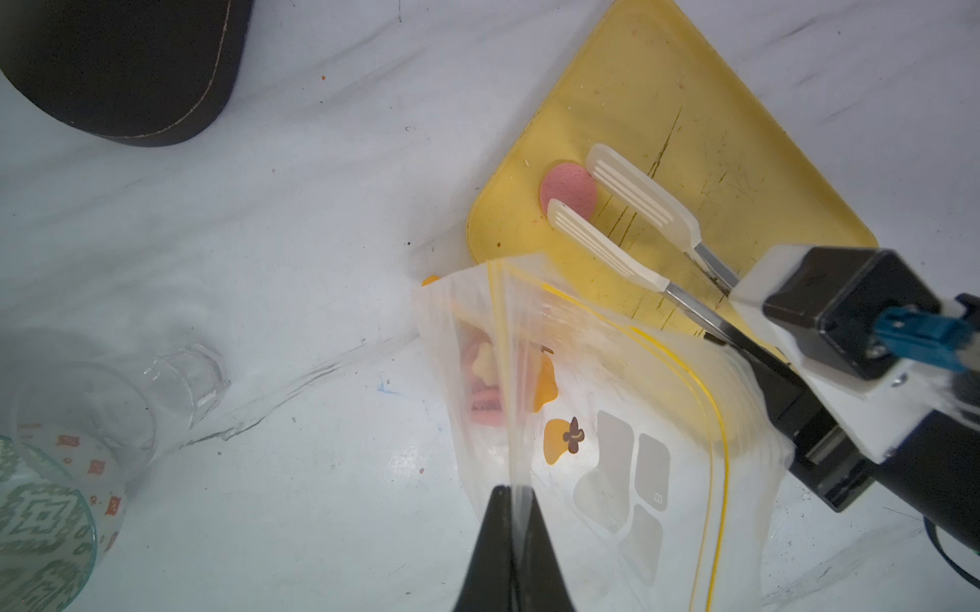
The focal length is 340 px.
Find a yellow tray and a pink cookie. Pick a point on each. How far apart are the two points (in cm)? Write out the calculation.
Yellow tray: at (648, 94), depth ≈ 25.3 cm
Pink cookie: at (569, 185), depth ≈ 25.2 cm
Gap in the image plane ≈ 8.6 cm
Depth gap = 25.3 - 25.2 = 0.1 cm
Total distance = √(gap in the image plane² + depth gap²) = √(8.6² + 0.1²) = 8.6 cm
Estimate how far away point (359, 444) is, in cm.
26.0
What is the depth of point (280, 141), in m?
0.223
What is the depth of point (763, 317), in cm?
12.8
